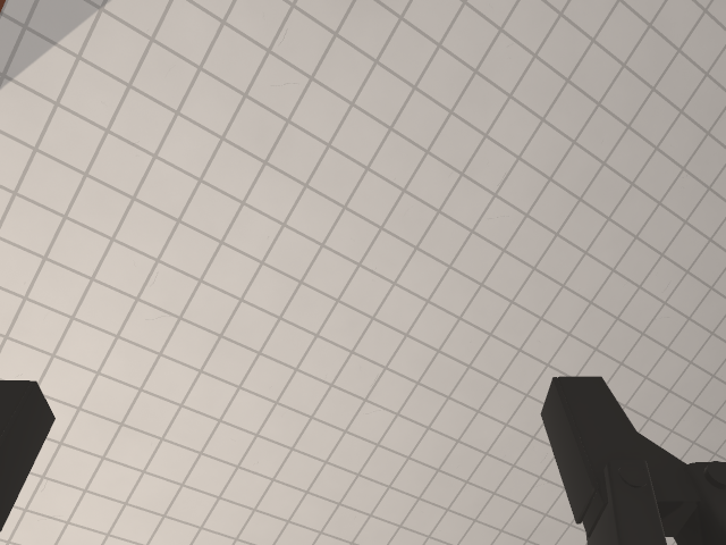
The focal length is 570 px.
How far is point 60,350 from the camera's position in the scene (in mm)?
423

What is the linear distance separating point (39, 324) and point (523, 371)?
1.287ft

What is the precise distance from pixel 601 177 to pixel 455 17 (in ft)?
0.578

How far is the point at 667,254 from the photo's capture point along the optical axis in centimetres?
50.2

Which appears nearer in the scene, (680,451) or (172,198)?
(172,198)

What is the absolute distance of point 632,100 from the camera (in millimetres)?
451

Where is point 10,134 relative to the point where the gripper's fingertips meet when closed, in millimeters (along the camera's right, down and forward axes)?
(-216, -116, 254)

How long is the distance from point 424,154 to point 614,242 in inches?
7.38

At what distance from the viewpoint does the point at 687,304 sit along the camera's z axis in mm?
523

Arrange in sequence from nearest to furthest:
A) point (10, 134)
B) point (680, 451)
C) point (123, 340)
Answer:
point (10, 134) < point (123, 340) < point (680, 451)

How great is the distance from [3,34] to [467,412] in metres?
0.446

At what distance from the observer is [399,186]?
0.435m

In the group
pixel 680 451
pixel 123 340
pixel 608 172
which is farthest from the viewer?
pixel 680 451

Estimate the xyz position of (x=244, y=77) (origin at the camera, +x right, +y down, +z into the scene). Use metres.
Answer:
(-0.081, -0.133, 0.390)

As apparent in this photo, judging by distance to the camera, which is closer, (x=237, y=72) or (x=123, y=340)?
(x=237, y=72)

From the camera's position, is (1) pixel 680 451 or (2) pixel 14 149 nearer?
(2) pixel 14 149

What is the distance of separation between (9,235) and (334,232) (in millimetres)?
224

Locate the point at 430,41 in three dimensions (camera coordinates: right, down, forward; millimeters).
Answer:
(48, -164, 407)

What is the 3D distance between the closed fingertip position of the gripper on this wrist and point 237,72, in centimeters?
32.2

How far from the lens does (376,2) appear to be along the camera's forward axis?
39.2 centimetres

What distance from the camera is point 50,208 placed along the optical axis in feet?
1.284

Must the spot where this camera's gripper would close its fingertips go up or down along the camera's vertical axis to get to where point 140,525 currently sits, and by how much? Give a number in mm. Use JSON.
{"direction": "down", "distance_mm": 186}

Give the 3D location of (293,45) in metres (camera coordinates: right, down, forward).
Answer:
(-0.048, -0.154, 0.390)

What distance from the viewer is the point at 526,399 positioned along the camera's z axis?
52.0 centimetres

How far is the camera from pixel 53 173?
15.16 inches

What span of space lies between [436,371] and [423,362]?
0.60 inches

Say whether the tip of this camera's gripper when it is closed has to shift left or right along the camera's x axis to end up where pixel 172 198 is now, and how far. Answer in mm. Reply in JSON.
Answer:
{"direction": "left", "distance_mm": 121}
